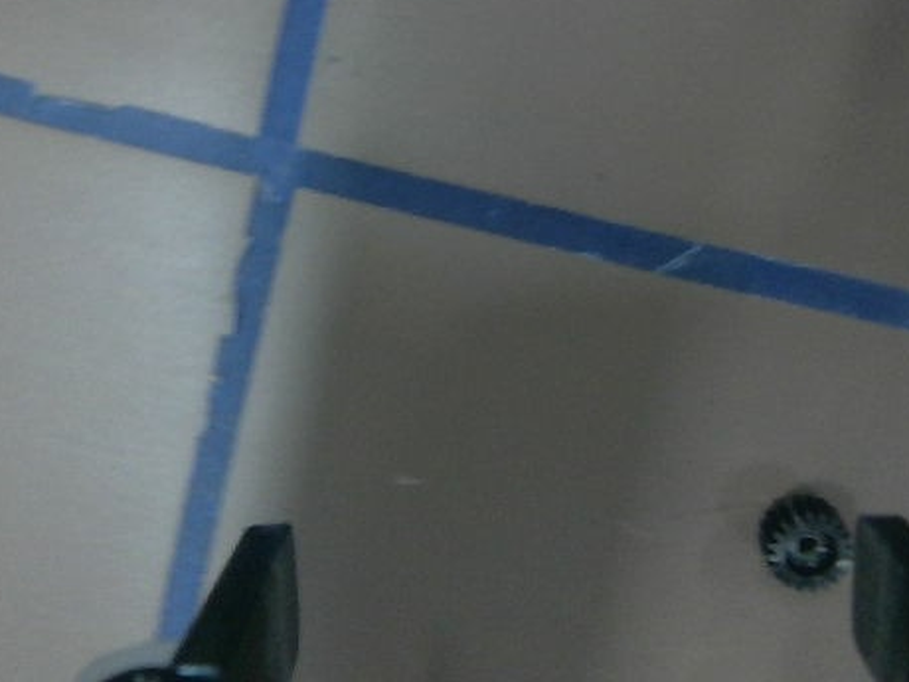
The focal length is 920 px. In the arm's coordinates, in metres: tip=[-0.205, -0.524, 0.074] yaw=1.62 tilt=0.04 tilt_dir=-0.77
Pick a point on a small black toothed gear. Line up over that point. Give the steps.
Small black toothed gear: pixel (805, 542)
Going straight down, the gripper lands at: (557, 393)
Offset right in the image ≈ 0.063 m
Offset up in the image ≈ -0.041 m
Image right, in the arm's axes = (cos(yaw), sin(yaw)) = (cos(1.62), sin(1.62)) = (-0.049, 0.999)
Image up, in the arm's axes = (-sin(yaw), cos(yaw)) = (-0.999, -0.049)
Move = offset right * image right + offset up * image up = 0.063 * (-0.049, 0.999) + (-0.041) * (-0.999, -0.049) = (0.038, 0.065) m
Goal = tip + move = (-0.205, -0.524) + (0.038, 0.065) = (-0.167, -0.459) m
Length of the move = sqrt(0.038^2 + 0.065^2) = 0.075 m
Lined up to begin with (within 0.02 m)? 0.075 >= 0.02, so no
